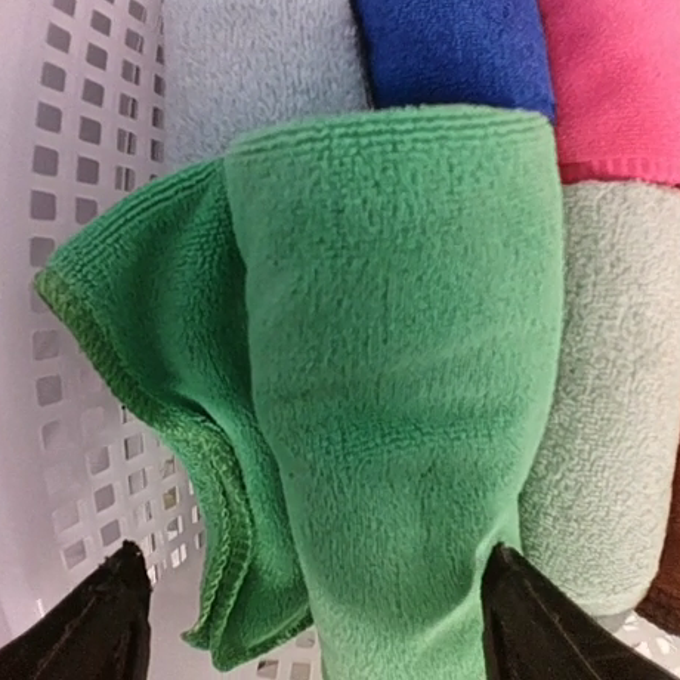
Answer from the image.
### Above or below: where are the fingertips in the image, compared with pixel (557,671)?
The fingertips appear above pixel (557,671) in the image.

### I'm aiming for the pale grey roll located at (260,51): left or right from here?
Should be left.

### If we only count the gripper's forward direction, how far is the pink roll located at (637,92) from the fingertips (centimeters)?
About 5.2cm.

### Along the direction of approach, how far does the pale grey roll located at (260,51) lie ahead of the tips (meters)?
0.066m more.

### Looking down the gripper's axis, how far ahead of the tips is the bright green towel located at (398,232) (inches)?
0.5in.

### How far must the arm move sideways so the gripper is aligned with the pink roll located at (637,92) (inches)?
Should be 3.2in right.

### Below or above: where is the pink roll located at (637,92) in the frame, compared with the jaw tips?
In the frame, the pink roll located at (637,92) is above the jaw tips.

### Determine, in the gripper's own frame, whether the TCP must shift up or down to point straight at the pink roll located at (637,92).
You'd move up.

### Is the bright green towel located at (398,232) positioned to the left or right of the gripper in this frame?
Right, no doubt.

